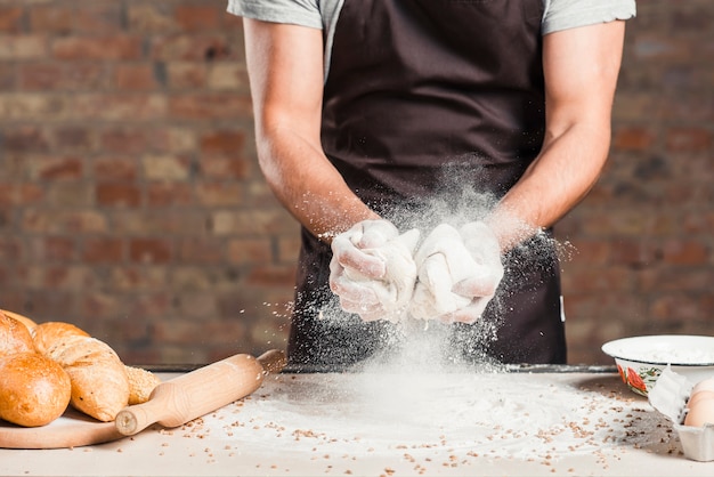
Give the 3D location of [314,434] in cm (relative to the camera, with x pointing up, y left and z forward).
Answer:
(-23, 5, 115)

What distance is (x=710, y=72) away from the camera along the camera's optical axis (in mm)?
2666

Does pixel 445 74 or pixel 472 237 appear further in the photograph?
pixel 445 74

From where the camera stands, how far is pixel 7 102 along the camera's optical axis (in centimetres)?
279

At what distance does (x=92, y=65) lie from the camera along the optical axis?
109 inches

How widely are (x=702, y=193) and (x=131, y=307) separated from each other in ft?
5.40

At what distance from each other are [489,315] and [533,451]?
23.8 inches

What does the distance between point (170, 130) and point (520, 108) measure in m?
1.29

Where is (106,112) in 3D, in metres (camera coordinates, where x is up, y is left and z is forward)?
(0.36, 0.71, 2.77)

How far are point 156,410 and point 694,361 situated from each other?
0.69 meters

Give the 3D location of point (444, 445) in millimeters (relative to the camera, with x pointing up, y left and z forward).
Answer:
(-235, -99, 1107)

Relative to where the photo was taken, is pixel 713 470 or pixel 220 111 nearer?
pixel 713 470

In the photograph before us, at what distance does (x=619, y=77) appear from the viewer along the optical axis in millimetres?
2689

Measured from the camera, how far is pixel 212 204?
2.78 m

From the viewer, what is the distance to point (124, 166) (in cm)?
279

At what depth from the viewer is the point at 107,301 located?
2.83 m

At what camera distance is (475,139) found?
1.76 metres

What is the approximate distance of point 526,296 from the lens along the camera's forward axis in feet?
5.74

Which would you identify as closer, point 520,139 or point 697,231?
point 520,139

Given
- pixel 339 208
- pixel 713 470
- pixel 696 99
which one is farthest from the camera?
pixel 696 99

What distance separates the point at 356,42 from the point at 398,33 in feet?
0.25

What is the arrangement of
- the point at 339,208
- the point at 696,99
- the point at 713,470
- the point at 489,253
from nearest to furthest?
the point at 713,470 → the point at 489,253 → the point at 339,208 → the point at 696,99

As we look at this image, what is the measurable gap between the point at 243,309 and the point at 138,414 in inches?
67.8
